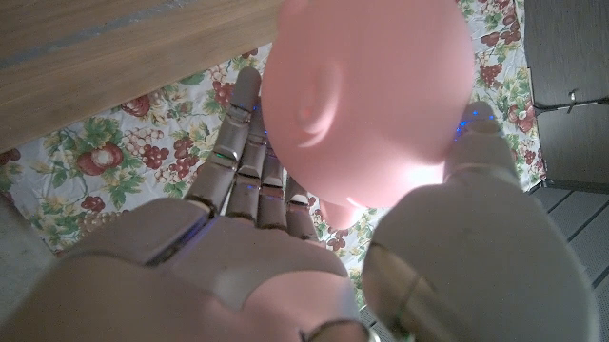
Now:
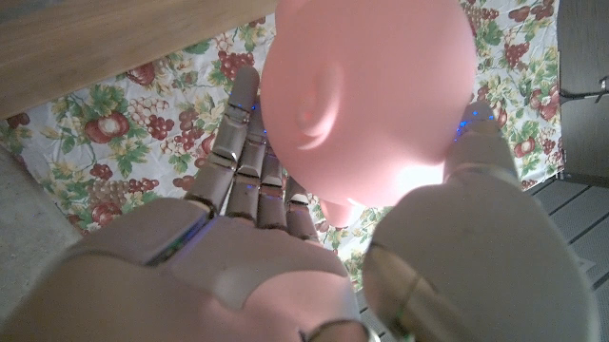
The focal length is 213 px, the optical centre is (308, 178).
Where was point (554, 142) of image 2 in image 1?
[534, 153]
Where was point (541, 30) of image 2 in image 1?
[511, 53]
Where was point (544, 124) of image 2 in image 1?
[523, 137]
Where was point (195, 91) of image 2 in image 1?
[190, 120]
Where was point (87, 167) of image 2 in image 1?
[78, 200]
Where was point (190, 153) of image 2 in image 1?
[185, 180]
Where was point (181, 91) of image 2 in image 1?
[176, 121]
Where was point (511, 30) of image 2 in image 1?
[484, 53]
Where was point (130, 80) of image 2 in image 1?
[125, 112]
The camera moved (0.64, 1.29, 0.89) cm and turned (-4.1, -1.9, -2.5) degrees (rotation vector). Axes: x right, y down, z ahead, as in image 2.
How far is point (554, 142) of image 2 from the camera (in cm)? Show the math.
Same point in image 1: (534, 153)
Lens distortion: small
Corrected for the turn = (534, 153) rotated by (4.1, 1.9, 2.5) degrees = (553, 147)
Disparity in y = 147 - 142 = 5 px, too small to triangulate
Depth ≈ 82.2 cm
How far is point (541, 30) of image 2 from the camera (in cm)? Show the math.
Same point in image 1: (511, 53)
Lens distortion: small, but non-square pixels can throw off triangulation
Depth ≈ 72.7 cm
